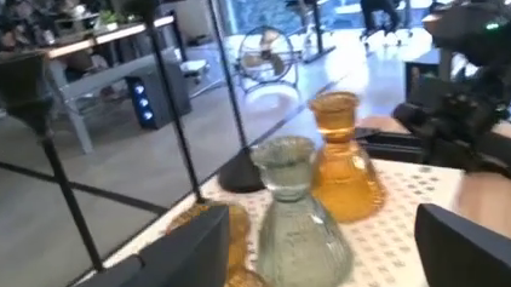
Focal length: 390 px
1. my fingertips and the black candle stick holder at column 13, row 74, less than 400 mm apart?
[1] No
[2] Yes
2
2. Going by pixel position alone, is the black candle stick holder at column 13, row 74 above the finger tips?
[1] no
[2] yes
2
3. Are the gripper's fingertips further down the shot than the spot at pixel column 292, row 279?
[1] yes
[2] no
2
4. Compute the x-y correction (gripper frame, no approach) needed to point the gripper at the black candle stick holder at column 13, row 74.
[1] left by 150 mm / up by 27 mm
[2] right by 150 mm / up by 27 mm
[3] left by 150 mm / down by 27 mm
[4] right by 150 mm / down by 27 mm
1
